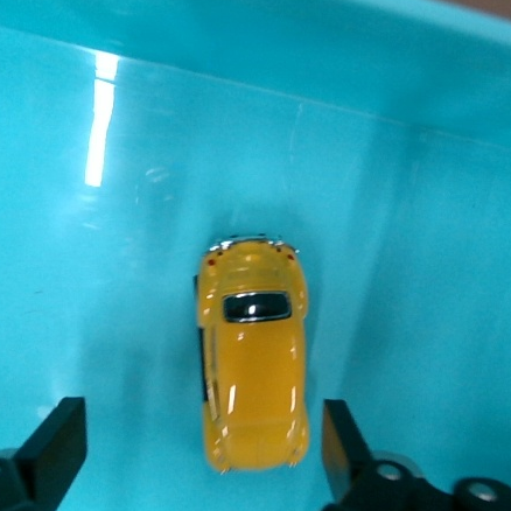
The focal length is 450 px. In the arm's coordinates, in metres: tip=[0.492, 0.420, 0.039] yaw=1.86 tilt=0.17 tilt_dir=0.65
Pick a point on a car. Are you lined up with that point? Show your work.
Car: pixel (252, 370)
Spot straight below the gripper: (205, 403)
Error right in the image ≈ 0.017 m
Error up in the image ≈ 0.016 m
Image right, in the arm's axes = (cos(yaw), sin(yaw)) = (cos(1.86), sin(1.86)) = (-0.285, 0.958)
Image up, in the arm's axes = (-sin(yaw), cos(yaw)) = (-0.958, -0.285)
Move = error right · image right + error up · image up = 0.017 · (-0.285, 0.958) + 0.016 · (-0.958, -0.285) = (-0.020, 0.012) m
Target = tip + move = (0.492, 0.420) + (-0.020, 0.012) = (0.472, 0.432) m
Length of the move = √((-0.020)² + 0.012²) = 0.023 m
Lined up (within 0.02 m)? 0.023 ≥ 0.02, so no
